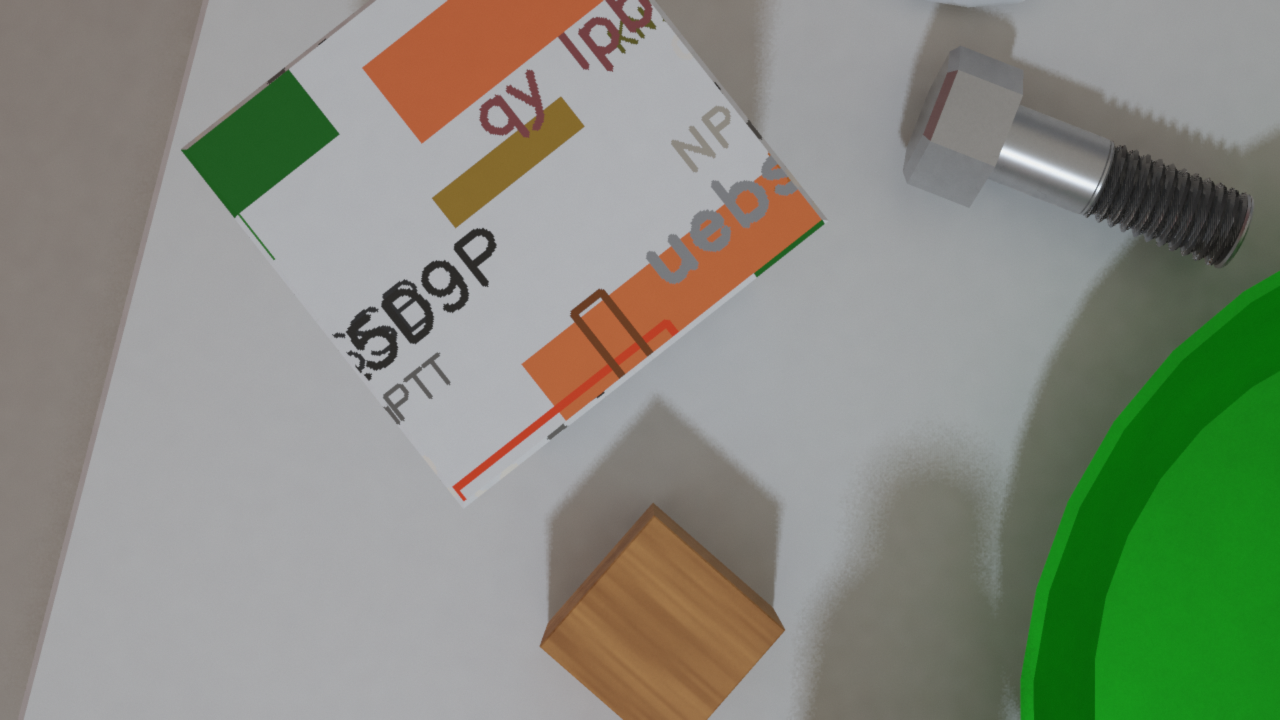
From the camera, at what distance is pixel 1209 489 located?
18.18 inches

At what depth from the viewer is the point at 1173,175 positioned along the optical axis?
0.444 metres

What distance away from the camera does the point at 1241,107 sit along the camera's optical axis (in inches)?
18.36

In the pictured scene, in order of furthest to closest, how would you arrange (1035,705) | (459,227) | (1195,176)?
1. (1195,176)
2. (1035,705)
3. (459,227)

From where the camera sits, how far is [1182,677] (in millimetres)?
462

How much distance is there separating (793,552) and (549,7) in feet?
0.734

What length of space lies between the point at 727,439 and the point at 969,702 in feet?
0.294

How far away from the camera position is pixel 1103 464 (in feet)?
1.381

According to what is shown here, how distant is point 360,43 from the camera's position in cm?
27.3

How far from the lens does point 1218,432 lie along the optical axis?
0.462 meters

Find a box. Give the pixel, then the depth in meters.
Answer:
(502,208), 0.273 meters

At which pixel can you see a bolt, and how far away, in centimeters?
(1061, 164), 44.1 centimeters

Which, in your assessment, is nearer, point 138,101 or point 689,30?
point 689,30

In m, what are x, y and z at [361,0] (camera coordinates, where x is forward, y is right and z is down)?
(0.466, -0.070, -0.090)

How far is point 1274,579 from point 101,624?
293 mm

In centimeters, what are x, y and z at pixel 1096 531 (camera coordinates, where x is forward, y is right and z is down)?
(43.8, 10.8, 4.0)

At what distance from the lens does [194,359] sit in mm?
466

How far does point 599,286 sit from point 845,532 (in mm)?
209

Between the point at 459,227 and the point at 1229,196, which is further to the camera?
the point at 1229,196
